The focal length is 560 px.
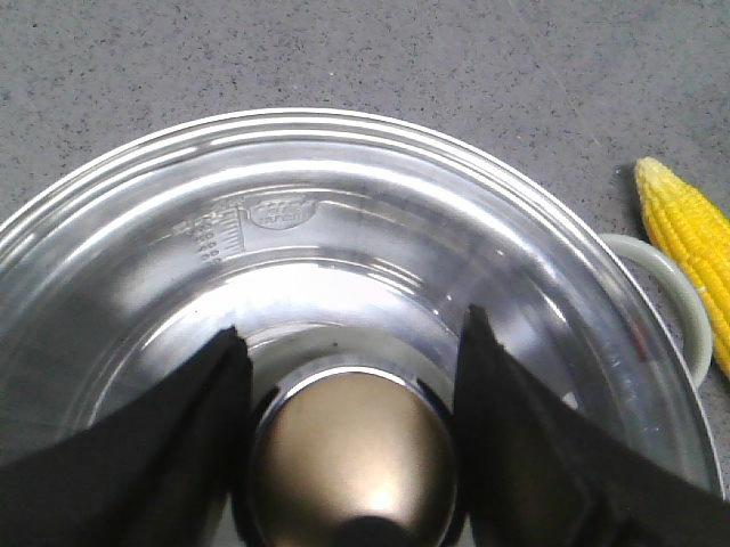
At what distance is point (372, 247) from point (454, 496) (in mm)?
153

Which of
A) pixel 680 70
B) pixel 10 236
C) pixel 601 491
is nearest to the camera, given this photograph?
pixel 601 491

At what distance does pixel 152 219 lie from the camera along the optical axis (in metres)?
0.193

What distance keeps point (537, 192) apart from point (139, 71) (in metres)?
0.284

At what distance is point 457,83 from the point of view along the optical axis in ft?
1.322

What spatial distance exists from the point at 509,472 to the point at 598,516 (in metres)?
0.025

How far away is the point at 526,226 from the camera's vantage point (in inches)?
8.18

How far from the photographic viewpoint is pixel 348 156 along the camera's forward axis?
0.203m

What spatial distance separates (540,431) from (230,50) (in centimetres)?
36.5

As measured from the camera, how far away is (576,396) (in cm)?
20.7

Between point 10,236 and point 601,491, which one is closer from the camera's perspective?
point 601,491

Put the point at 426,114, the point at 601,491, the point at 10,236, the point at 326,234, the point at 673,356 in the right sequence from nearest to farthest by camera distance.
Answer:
the point at 601,491 < the point at 10,236 < the point at 673,356 < the point at 326,234 < the point at 426,114

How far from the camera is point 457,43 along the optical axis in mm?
418

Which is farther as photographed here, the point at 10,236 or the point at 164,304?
the point at 164,304

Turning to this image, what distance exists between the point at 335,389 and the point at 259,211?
0.128 meters

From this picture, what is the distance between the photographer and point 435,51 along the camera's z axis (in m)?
0.412

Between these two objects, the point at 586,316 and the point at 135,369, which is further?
the point at 135,369

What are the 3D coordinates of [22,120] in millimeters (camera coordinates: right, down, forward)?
(-210, -78, 344)

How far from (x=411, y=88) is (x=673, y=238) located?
0.196m

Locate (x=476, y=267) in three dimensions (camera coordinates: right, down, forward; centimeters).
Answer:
(4.5, 0.8, 22.7)

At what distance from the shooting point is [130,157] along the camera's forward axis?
18.1 cm

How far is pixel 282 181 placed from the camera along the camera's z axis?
0.207 metres

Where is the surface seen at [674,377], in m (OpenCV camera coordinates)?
(0.103, 0.043, 0.188)
